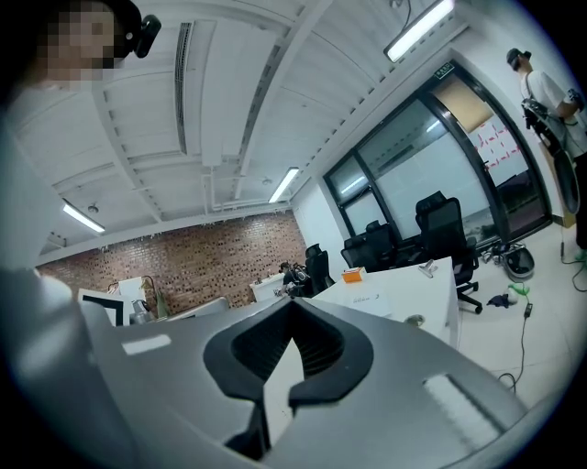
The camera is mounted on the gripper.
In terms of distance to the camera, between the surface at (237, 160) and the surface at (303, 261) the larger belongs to the surface at (303, 261).
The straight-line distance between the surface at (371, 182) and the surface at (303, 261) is 2.53 meters.
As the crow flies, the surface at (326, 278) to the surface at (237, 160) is 2.40 meters.
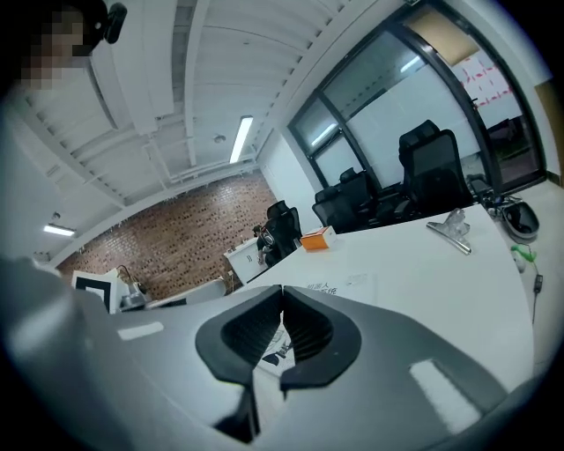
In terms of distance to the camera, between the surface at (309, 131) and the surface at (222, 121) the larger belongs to the surface at (309, 131).
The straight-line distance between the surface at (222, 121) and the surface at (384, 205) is 2.77 meters.
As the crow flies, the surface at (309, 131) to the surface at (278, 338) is 2.86 meters.
